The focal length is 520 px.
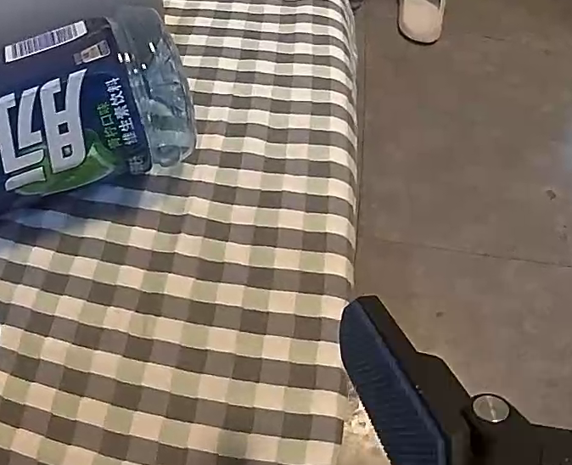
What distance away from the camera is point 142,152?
0.193 meters

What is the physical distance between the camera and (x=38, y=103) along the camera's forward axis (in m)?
0.168

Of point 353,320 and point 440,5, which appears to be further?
point 440,5

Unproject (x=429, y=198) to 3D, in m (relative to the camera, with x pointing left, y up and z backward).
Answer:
(-0.248, 0.052, -0.874)

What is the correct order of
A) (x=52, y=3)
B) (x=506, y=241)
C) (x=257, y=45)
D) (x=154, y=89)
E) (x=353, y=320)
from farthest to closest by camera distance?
(x=506, y=241), (x=257, y=45), (x=52, y=3), (x=154, y=89), (x=353, y=320)

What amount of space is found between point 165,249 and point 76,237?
39 mm

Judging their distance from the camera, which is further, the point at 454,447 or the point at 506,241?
the point at 506,241

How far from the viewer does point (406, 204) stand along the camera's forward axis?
86.5 cm

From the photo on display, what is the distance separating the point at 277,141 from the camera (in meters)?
0.246

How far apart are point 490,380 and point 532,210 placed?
0.332m

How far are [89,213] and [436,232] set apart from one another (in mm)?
707

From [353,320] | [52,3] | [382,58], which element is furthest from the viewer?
[382,58]

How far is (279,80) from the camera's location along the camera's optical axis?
269 millimetres

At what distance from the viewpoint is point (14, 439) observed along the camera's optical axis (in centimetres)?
16.0

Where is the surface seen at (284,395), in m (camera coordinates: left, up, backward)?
(-0.001, -0.059, -0.183)

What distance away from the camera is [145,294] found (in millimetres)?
198

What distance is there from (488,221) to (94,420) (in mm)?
809

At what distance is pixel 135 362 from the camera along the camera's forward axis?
0.183 m

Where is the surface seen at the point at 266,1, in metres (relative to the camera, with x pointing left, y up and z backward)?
(0.008, 0.145, -0.310)

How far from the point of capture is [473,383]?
706 mm

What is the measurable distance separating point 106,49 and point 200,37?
0.121 m

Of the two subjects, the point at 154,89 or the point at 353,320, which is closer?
the point at 353,320
